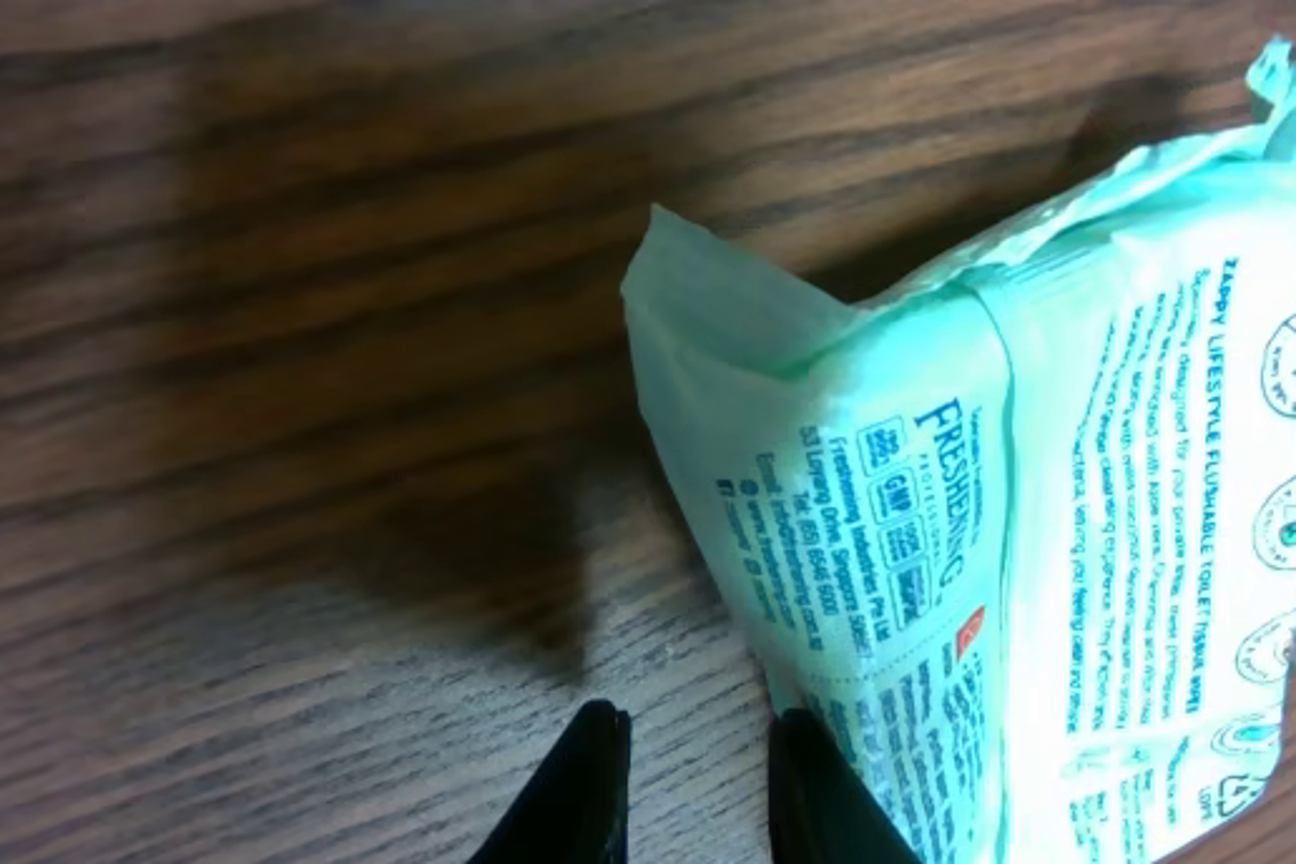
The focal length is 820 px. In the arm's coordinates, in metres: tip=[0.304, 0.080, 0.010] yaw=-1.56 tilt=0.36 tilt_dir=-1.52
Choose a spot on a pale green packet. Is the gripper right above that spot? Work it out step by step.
Pale green packet: at (988, 460)
Spot straight below the gripper: (676, 660)
Offset right in the image ≈ 0.028 m
Offset up in the image ≈ 0.034 m
Image right, in the arm's axes = (cos(yaw), sin(yaw)) = (cos(-1.56), sin(-1.56)) = (0.011, -1.000)
Image up, in the arm's axes = (-sin(yaw), cos(yaw)) = (1.000, 0.011)
Move = offset right × image right + offset up × image up = 0.028 × (0.011, -1.000) + 0.034 × (1.000, 0.011) = (0.034, -0.028) m
New position = tip + move = (0.304, 0.080) + (0.034, -0.028) = (0.338, 0.052) m
Distance to move = √(0.034² + (-0.028)²) = 0.044 m
Lined up (within 0.02 m)? 0.044 ≥ 0.02, so no
